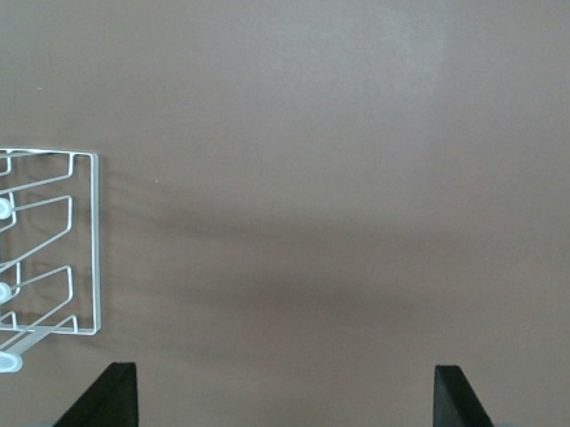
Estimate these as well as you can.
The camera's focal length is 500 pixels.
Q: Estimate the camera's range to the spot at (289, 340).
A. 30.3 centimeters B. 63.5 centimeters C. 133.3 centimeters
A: B
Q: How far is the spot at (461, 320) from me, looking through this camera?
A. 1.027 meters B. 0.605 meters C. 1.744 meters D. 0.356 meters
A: B
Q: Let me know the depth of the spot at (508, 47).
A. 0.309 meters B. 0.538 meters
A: B
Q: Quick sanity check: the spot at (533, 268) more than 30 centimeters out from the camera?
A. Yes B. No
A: A
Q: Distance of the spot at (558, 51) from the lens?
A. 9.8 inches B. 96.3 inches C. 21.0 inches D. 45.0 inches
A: C
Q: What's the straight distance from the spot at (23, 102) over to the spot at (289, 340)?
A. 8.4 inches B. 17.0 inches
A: B
